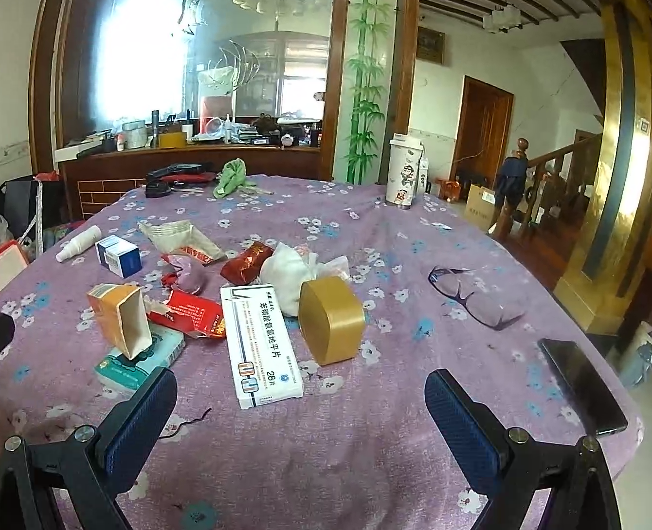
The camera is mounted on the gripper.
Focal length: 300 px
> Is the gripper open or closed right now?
It's open.
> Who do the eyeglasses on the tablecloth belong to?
Can't tell from the photo.
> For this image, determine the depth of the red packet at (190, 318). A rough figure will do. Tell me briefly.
The camera is separated from the red packet at (190, 318) by 10 inches.
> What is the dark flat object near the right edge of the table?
A smartphone.
